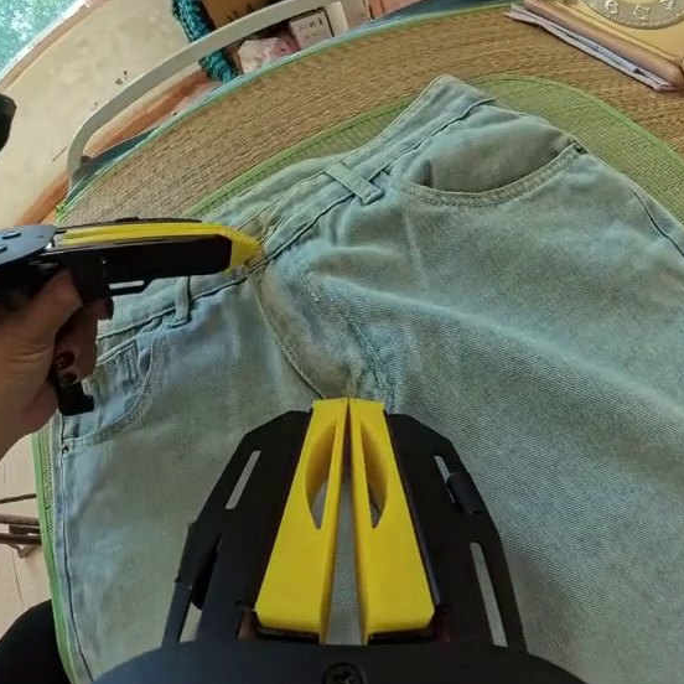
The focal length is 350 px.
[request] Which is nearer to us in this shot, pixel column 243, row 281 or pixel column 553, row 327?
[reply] Looks like pixel column 553, row 327.
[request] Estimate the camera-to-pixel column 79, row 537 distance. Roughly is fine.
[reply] About 0.19 meters.
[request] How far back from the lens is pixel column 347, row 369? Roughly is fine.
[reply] Roughly 0.19 meters from the viewpoint.
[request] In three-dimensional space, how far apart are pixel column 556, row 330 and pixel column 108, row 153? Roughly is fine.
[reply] Somewhere around 0.64 meters.
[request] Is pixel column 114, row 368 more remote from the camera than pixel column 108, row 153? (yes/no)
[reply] no
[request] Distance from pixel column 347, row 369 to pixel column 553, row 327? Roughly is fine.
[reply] Somewhere around 0.11 meters.
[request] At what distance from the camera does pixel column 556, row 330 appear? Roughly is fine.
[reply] Pixel column 556, row 330 sits about 0.17 meters away.
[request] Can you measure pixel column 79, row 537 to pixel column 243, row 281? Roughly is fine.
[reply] Close to 0.23 meters.
